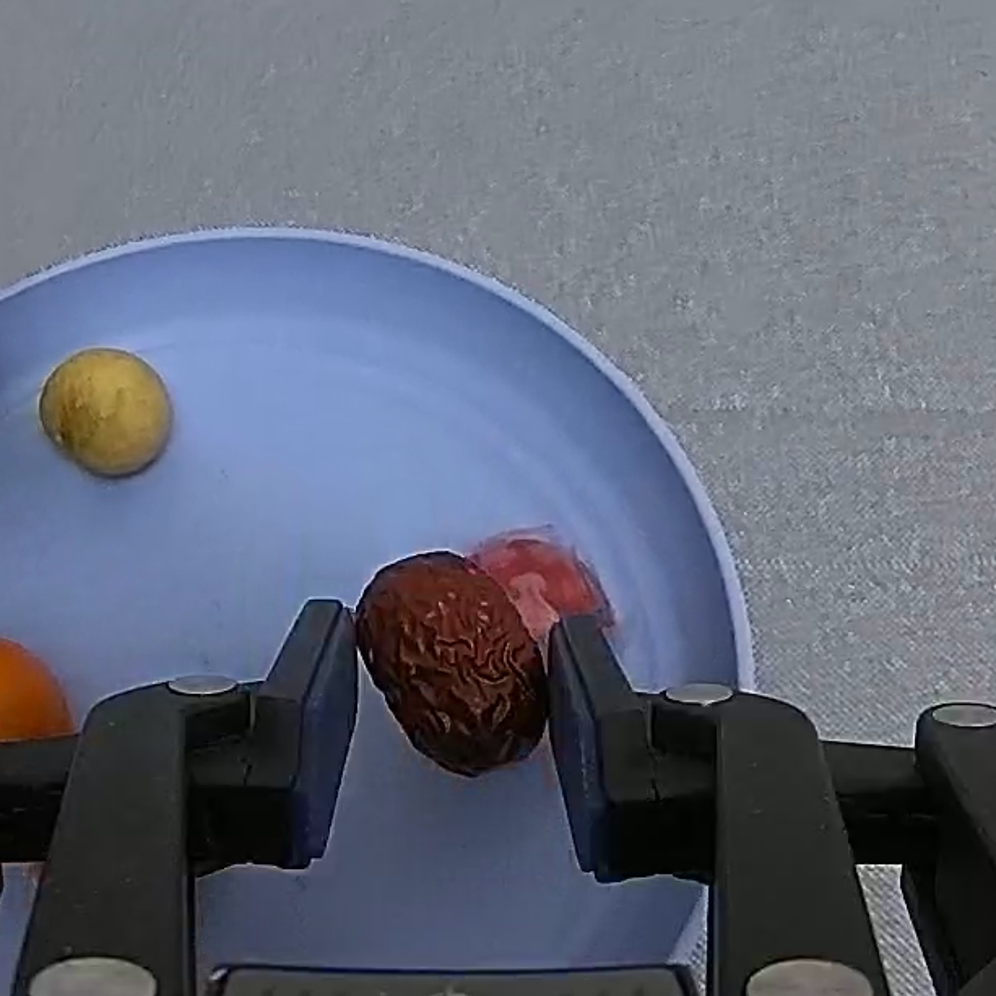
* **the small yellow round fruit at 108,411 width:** 2.8 cm.
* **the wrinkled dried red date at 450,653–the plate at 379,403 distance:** 11.5 cm.
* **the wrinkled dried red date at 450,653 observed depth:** 14.0 cm.
